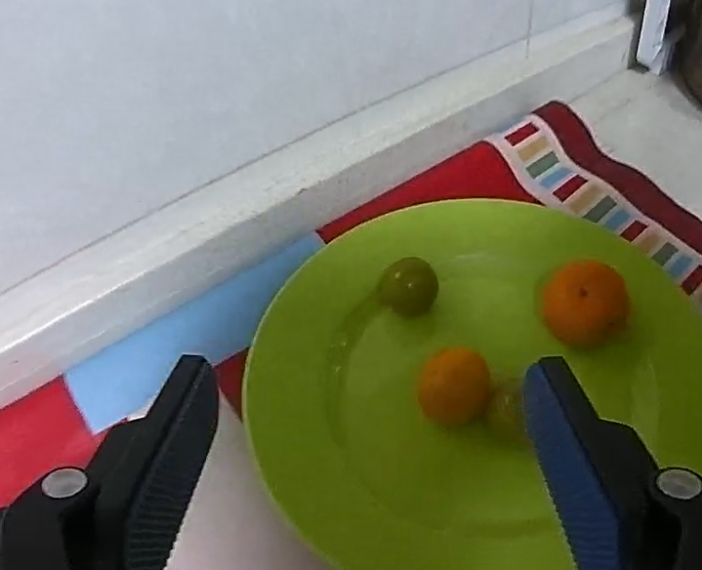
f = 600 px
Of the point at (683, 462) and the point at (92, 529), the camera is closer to the point at (92, 529).
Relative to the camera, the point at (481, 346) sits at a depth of 28.6 cm.
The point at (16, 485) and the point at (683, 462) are 30.5 cm apart.
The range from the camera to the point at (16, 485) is 25.0 cm.
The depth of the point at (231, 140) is 29.1 cm.
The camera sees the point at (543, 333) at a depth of 28.7 cm.
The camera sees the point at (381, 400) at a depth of 27.2 cm.
